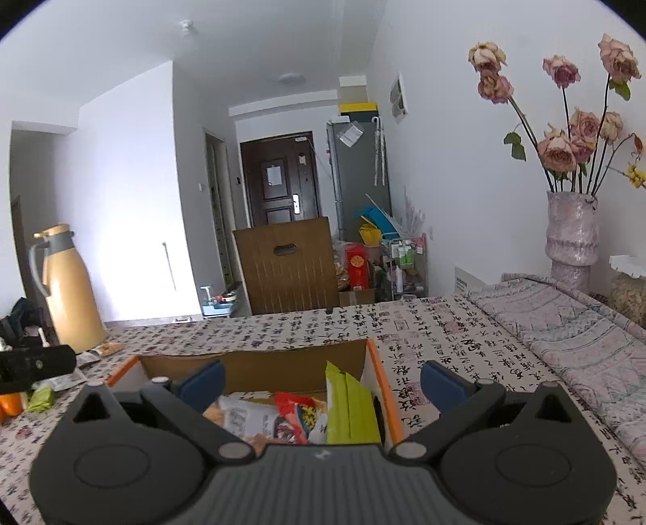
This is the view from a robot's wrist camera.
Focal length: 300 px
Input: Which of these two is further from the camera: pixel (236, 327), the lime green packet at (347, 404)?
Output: Pixel (236, 327)
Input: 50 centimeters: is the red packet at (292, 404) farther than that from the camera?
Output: Nope
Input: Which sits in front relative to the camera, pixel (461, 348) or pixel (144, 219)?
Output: Pixel (461, 348)
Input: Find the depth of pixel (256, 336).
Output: About 56.0 centimeters
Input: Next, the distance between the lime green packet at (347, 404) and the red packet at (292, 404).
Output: About 5.6 centimeters
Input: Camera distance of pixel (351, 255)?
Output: About 190.3 centimeters
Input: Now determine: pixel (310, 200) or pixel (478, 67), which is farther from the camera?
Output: Pixel (310, 200)
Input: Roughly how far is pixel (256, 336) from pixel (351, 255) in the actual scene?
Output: About 141.3 centimeters
